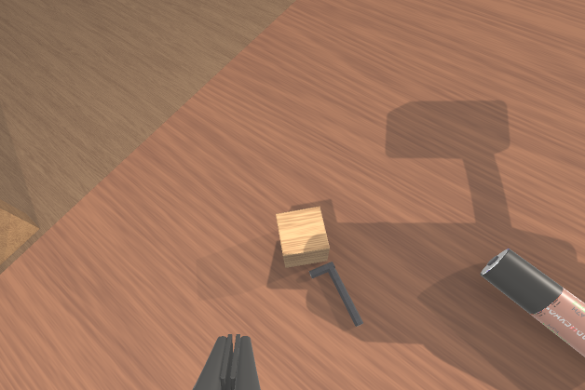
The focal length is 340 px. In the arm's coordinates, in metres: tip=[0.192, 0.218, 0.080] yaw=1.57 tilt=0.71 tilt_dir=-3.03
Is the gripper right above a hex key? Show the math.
Hex key: at (340, 289)
Where the gripper would land if lowered vertically: (271, 361)
Gap right in the image ≈ 0.042 m
Gap up in the image ≈ 0.040 m
Image right, in the arm's axes = (cos(yaw), sin(yaw)) = (cos(1.57), sin(1.57)) = (0.001, 1.000)
Image up, in the arm's axes = (-sin(yaw), cos(yaw)) = (-1.000, 0.001)
Move = gap right × image right + gap up × image up = 0.042 × (0.001, 1.000) + 0.040 × (-1.000, 0.001) = (-0.040, 0.042) m
New position = tip + move = (0.192, 0.218) + (-0.040, 0.042) = (0.152, 0.260) m
Length of the move = √((-0.040)² + 0.042²) = 0.058 m
Lined up (within 0.02 m)? 0.058 ≥ 0.02, so no
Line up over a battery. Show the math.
Battery: at (565, 315)
Where the gripper would land if lowered vertically: (271, 361)
Gap right in the image ≈ 0.149 m
Gap up in the image ≈ 0.021 m
Image right, in the arm's axes = (cos(yaw), sin(yaw)) = (cos(1.57), sin(1.57)) = (0.001, 1.000)
Image up, in the arm's axes = (-sin(yaw), cos(yaw)) = (-1.000, 0.001)
Move = gap right × image right + gap up × image up = 0.149 × (0.001, 1.000) + 0.021 × (-1.000, 0.001) = (-0.021, 0.149) m
New position = tip + move = (0.192, 0.218) + (-0.021, 0.149) = (0.171, 0.367) m
Length of the move = √((-0.021)² + 0.149²) = 0.150 m
Lined up already (within 0.02 m)? 0.150 ≥ 0.02, so no
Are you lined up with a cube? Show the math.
Cube: at (303, 236)
Where the gripper would land if lowered vertically: (271, 361)
Gap right in the image ≈ 0.022 m
Gap up in the image ≈ 0.066 m
Image right, in the arm's axes = (cos(yaw), sin(yaw)) = (cos(1.57), sin(1.57)) = (0.001, 1.000)
Image up, in the arm's axes = (-sin(yaw), cos(yaw)) = (-1.000, 0.001)
Move = gap right × image right + gap up × image up = 0.022 × (0.001, 1.000) + 0.066 × (-1.000, 0.001) = (-0.066, 0.022) m
New position = tip + move = (0.192, 0.218) + (-0.066, 0.022) = (0.126, 0.240) m
Length of the move = √((-0.066)² + 0.022²) = 0.070 m
Lined up (within 0.02 m)? 0.070 ≥ 0.02, so no
